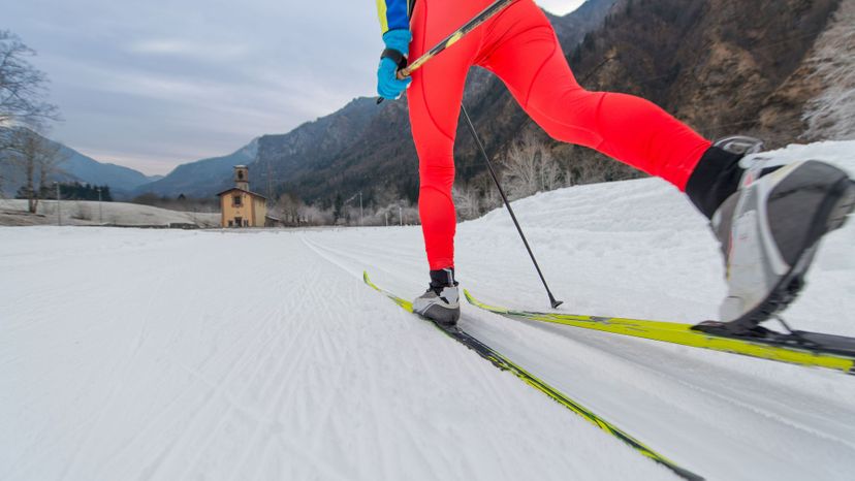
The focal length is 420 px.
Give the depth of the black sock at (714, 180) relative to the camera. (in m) 0.78 m.
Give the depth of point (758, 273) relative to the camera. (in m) 0.69 m.
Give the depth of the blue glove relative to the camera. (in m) 1.22 m.
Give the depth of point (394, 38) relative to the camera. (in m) 1.22 m.
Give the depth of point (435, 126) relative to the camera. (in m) 1.23 m.
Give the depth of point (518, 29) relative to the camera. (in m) 1.20 m.
